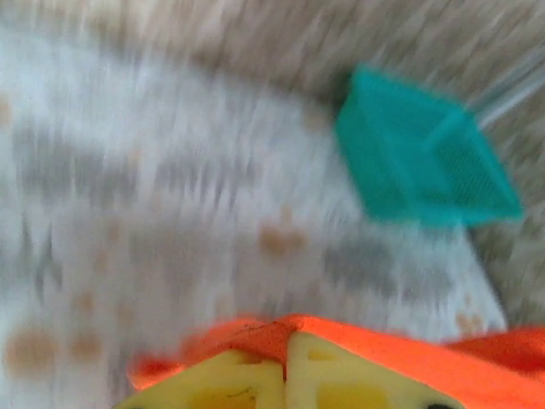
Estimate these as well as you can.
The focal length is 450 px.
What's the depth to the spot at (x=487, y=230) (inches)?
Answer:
Depth: 35.0 inches.
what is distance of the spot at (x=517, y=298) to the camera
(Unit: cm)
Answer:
It's roughly 83.0 centimeters from the lens.
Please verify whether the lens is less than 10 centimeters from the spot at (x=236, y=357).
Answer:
yes
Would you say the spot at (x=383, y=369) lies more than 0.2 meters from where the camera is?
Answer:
no
